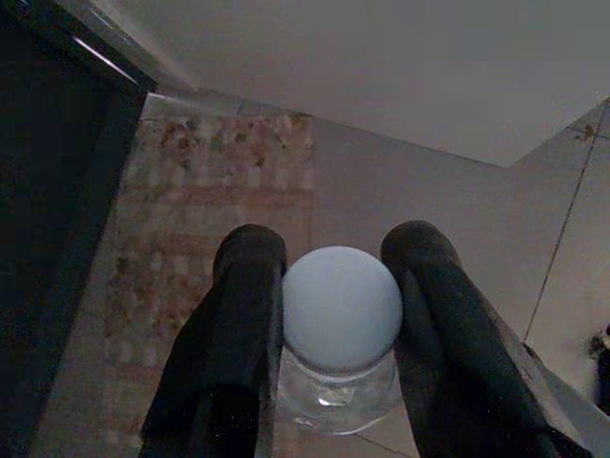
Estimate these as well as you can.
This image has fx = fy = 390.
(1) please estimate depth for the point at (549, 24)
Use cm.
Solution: Looks like 27.3 centimetres.
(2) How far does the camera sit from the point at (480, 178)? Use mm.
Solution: I'd say 622 millimetres.
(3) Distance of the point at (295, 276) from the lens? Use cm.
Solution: Looks like 8.3 centimetres.
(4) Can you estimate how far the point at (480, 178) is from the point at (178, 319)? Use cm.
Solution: About 58.5 centimetres, straight-line.
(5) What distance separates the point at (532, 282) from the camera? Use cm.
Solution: Its depth is about 58.9 centimetres.
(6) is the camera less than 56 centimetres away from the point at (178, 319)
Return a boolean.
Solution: false
